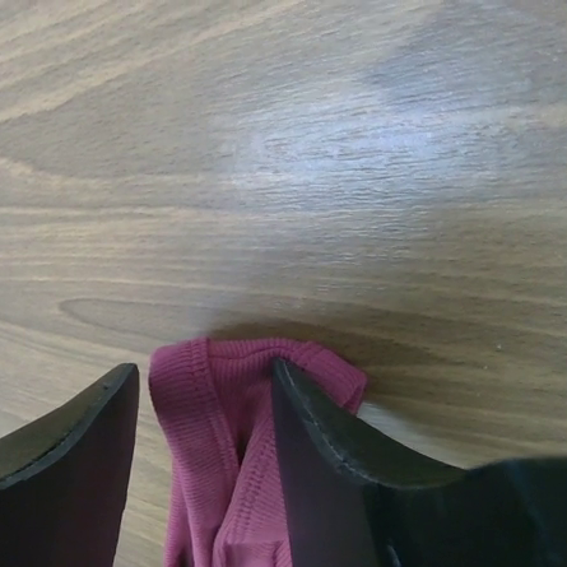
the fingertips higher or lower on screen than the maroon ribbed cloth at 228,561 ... Higher.
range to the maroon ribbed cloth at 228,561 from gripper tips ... 7.6cm.
